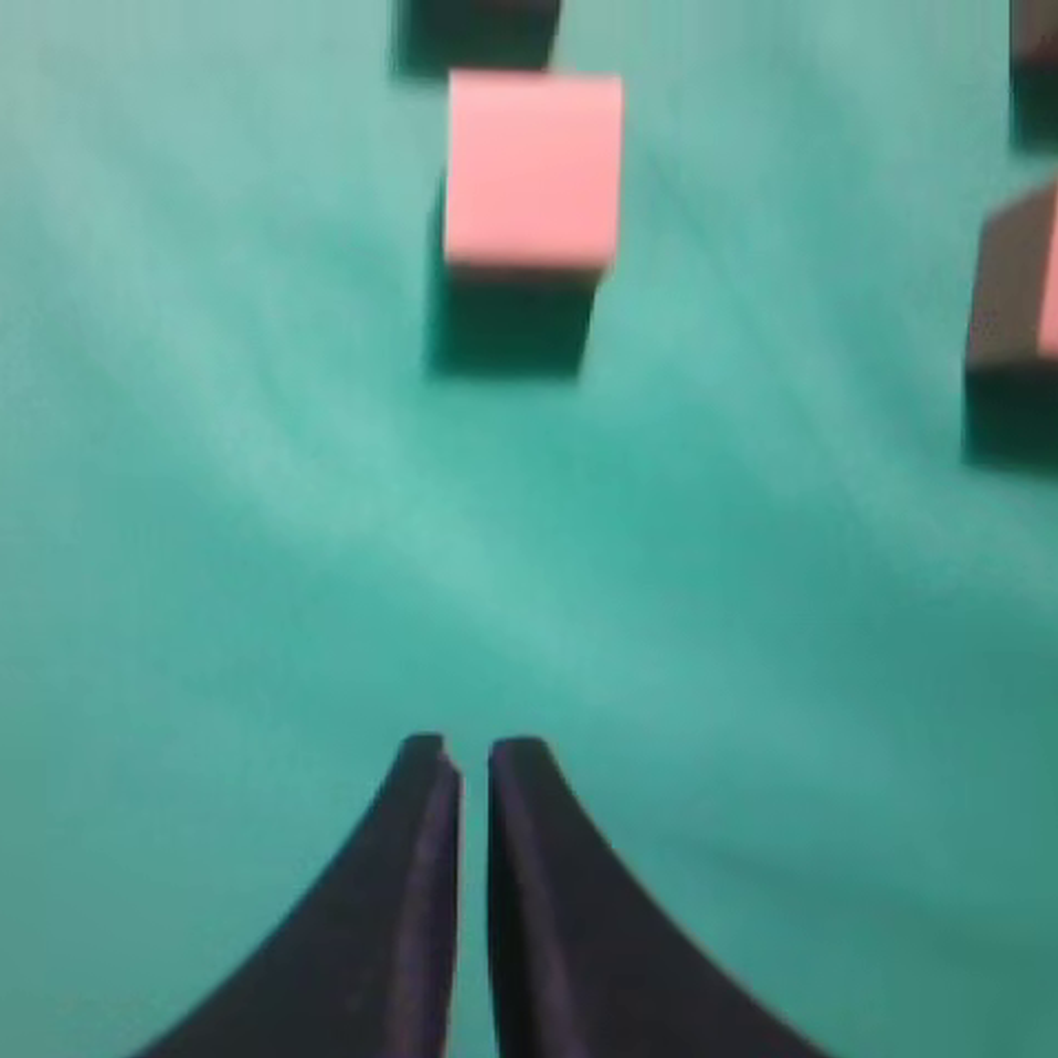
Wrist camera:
Measure the width of the square pink block seen at (537, 138) from the image. [metres] 0.030 metres
Along the viewing direction, how far away is the square pink block seen at (537, 138)? [metres] 0.194 metres
